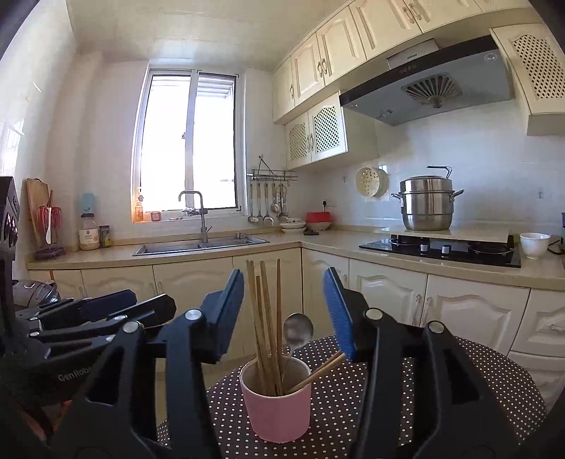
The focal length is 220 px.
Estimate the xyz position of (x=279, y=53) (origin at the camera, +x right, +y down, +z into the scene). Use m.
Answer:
(-0.033, -1.542, 1.591)

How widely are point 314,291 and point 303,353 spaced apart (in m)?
0.823

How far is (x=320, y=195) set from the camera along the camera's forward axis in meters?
2.000

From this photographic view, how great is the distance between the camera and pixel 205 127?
1.694 metres

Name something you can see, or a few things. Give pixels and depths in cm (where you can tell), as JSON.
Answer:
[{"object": "metal spoon", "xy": [298, 329], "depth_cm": 23.7}, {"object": "wall rail", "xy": [272, 177], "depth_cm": 182.4}, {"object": "pink cup", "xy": [277, 417]}, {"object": "steel steamer pot", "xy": [427, 202], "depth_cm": 83.8}, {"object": "white bowl", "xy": [535, 244]}, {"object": "black hob", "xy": [441, 247], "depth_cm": 74.5}]

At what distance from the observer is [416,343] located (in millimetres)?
64

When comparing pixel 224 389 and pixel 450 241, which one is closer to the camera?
pixel 224 389

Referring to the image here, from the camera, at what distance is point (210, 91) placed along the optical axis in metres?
1.711

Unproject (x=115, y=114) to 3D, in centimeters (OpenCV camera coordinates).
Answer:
(-135.0, -84.3, 120.5)

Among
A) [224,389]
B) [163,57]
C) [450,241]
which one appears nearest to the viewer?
[224,389]

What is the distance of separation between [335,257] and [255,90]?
5.555 feet

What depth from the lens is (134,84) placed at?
1.267 meters

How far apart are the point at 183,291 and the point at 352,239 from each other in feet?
3.225

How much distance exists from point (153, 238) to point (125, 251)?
1.045 ft

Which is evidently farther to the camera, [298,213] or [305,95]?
[298,213]

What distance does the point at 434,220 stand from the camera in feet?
2.707

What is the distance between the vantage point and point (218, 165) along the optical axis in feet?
5.690

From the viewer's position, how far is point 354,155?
1384mm
